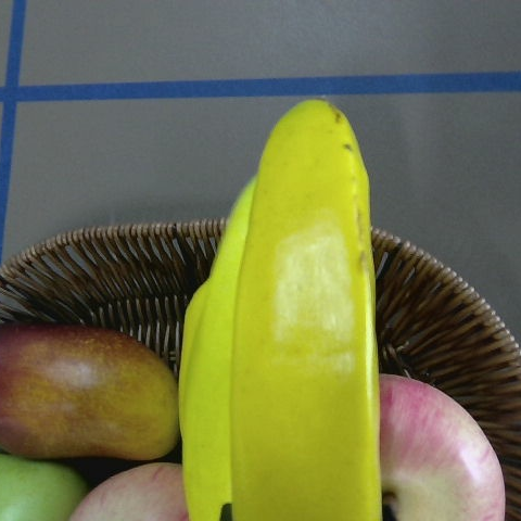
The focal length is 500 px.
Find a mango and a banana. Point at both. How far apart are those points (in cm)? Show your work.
Mango: pixel (49, 390), depth ~ 23.0 cm
Banana: pixel (304, 366), depth ~ 12.1 cm
Gap across the image ~ 11.3 cm
Depth gap = 23.0 - 12.1 = 10.9 cm
Straight-line distance = sqrt(gap across the image**2 + depth gap**2) = sqrt(11.3**2 + 10.9**2) = 15.7 cm
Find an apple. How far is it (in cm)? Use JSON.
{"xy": [440, 464], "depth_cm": 17.8}
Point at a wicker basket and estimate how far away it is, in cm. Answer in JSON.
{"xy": [128, 277], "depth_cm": 27.9}
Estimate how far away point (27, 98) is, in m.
0.321
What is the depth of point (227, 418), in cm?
17.3
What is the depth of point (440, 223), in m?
0.262
